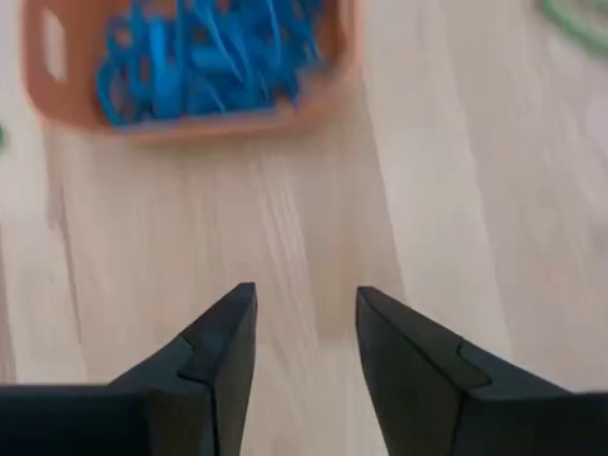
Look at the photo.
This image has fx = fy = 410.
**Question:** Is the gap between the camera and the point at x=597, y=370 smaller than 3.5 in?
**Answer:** no

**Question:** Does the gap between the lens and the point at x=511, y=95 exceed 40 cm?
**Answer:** no

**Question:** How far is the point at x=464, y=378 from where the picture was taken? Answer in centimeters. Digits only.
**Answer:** 6.3

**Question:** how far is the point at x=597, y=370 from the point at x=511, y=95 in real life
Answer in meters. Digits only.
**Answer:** 0.142

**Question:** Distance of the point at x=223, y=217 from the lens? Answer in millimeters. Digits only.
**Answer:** 230

